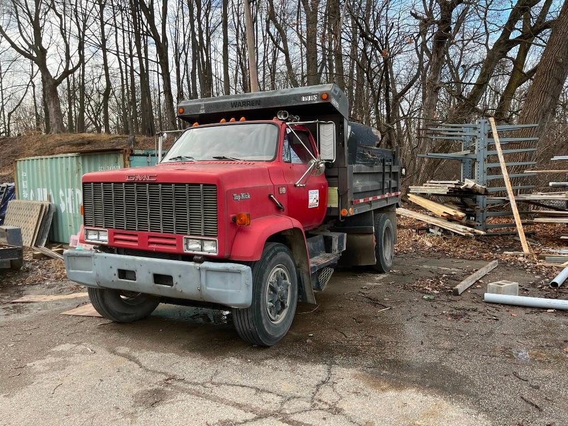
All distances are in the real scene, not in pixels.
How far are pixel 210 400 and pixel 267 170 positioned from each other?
2417mm

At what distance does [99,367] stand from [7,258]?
16.1 ft

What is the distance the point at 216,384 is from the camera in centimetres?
382

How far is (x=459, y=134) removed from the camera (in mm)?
11367

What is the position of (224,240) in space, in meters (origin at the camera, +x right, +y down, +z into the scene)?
(-0.55, 0.26, 4.18)

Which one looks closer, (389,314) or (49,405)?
(49,405)

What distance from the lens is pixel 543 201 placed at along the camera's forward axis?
1152 centimetres

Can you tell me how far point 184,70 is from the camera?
105 feet

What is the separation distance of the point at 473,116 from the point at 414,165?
2.68 metres

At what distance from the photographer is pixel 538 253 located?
908 centimetres

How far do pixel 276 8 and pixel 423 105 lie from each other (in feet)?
30.0

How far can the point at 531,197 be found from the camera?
10.3 m

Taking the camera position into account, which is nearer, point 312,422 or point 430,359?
point 312,422

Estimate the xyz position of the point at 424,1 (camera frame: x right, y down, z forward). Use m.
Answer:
(4.98, -7.50, 15.98)

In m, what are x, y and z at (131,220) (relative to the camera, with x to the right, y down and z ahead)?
(-1.59, 0.08, 4.68)

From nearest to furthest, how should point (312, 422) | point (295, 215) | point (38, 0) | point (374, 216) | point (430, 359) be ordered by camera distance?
point (312, 422) < point (430, 359) < point (295, 215) < point (374, 216) < point (38, 0)

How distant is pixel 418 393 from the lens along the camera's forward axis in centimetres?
362

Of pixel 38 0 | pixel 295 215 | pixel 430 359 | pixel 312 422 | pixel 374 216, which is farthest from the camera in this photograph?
pixel 38 0

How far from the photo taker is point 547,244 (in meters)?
10.3

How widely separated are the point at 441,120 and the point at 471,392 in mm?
12754

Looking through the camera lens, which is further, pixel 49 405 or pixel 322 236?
pixel 322 236

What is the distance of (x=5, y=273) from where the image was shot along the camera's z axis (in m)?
8.27

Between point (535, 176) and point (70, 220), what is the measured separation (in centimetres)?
1336
